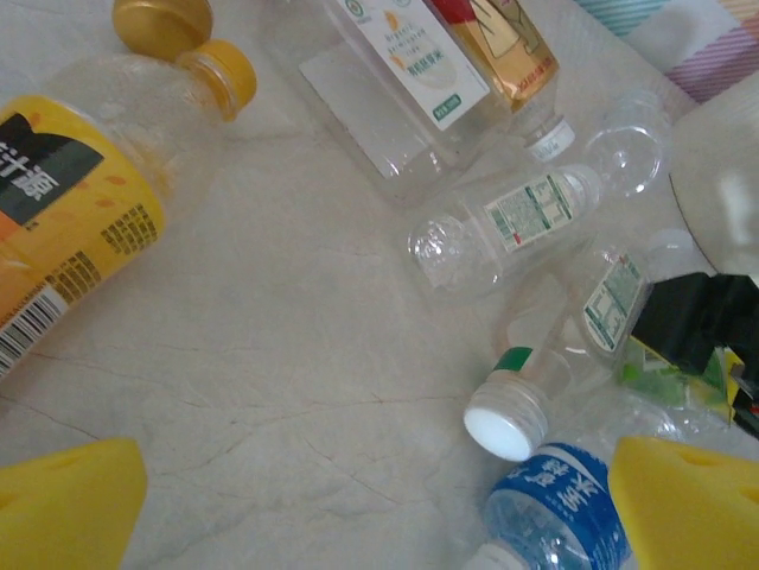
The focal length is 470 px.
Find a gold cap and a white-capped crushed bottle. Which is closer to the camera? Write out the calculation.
Gold cap: pixel (157, 29), depth: about 19.8 cm
White-capped crushed bottle: pixel (381, 70), depth: about 23.6 cm
Depths: 19.8 < 23.6
Closer: gold cap
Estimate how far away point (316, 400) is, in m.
0.224
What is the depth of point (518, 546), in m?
0.211
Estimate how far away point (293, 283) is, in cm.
23.4
